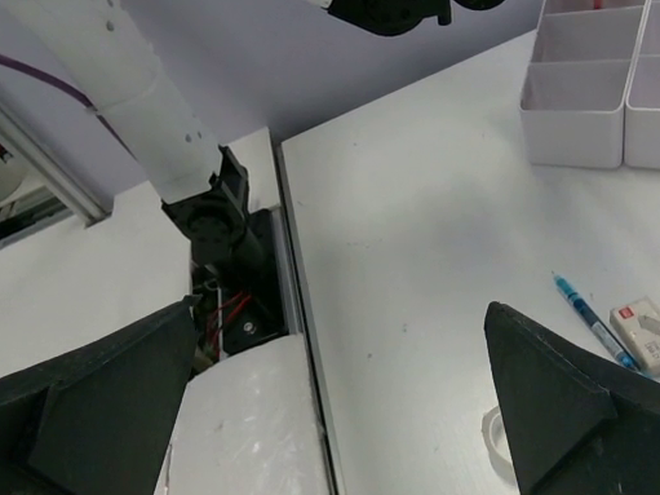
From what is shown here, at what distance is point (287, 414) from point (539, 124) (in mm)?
360

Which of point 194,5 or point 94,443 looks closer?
point 94,443

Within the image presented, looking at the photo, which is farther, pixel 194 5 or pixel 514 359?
pixel 194 5

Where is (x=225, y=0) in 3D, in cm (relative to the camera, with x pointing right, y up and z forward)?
(-13.5, 31.8, 65.9)

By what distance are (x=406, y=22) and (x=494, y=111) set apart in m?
0.304

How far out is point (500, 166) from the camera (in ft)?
1.787

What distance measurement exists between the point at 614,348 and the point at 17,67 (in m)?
0.672

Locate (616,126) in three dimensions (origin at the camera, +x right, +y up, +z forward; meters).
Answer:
(0.259, 0.110, 0.441)

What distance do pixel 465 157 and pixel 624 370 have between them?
0.513 metres

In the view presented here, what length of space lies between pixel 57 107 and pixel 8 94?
0.188 ft

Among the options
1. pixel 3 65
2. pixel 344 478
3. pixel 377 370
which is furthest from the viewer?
pixel 3 65

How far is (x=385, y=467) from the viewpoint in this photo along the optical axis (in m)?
0.382

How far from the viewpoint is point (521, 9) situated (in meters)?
0.726

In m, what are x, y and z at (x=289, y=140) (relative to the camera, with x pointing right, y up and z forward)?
(-0.058, 0.158, 0.752)

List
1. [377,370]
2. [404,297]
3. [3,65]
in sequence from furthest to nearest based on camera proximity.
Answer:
[3,65] > [404,297] > [377,370]

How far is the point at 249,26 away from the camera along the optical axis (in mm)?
685

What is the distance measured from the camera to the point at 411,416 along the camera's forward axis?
0.400m

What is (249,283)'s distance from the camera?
0.553m

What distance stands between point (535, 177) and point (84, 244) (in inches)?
25.24

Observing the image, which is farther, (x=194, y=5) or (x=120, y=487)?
(x=194, y=5)

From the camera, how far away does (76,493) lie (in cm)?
9.0

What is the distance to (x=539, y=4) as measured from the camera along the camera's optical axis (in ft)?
2.376

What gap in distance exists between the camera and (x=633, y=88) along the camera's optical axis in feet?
1.433
